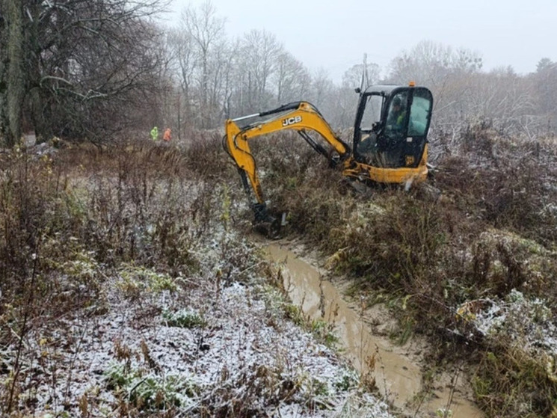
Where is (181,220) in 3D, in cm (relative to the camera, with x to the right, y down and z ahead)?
(-152, 19, 611)

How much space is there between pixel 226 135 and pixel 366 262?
11.6 feet

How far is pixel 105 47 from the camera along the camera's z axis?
12736 mm

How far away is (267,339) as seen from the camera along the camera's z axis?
12.3ft

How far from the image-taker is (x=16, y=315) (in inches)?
125

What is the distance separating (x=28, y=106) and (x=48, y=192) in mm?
11952

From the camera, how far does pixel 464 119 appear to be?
15.4m

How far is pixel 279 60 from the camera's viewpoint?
5844 centimetres

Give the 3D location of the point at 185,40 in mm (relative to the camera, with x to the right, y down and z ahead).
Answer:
(-12250, -22226, 51706)

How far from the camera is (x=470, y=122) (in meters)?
14.0

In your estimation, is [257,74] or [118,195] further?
[257,74]

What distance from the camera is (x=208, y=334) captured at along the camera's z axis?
148 inches

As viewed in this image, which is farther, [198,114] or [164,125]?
[198,114]

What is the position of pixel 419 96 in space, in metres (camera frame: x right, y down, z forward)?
(2.91, -2.31, 8.07)

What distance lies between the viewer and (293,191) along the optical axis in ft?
29.7

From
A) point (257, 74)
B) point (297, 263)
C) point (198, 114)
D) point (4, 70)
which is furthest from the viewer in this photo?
point (257, 74)

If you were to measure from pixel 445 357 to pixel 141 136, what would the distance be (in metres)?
14.5

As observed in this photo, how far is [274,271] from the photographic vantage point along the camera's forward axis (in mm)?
6066

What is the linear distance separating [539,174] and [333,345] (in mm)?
8004

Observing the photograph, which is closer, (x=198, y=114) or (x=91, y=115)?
(x=91, y=115)

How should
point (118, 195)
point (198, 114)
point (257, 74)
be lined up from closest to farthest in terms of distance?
point (118, 195), point (198, 114), point (257, 74)

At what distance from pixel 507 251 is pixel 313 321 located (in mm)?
2737

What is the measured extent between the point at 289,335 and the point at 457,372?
1958mm
